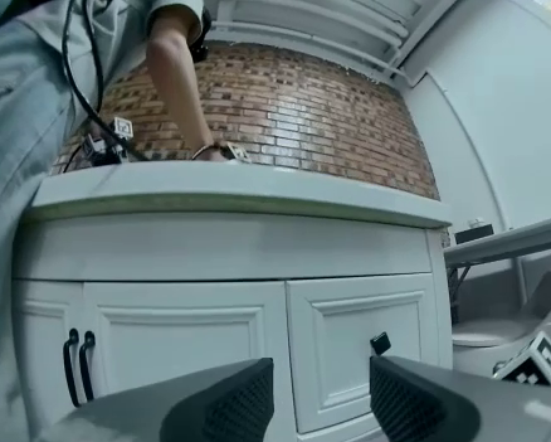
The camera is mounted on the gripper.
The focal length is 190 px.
Of the point at 406,309 and the point at 146,309, the lower depth value goes to the point at 146,309.
The point at 191,238 sits 0.25 metres from the camera.
Checking the point at 390,331 against the point at 369,125, the one with less depth is the point at 390,331.
The camera is separated from the point at 289,354 by 0.21 metres.
The point at 307,317 has a depth from the camera of 0.22 metres.
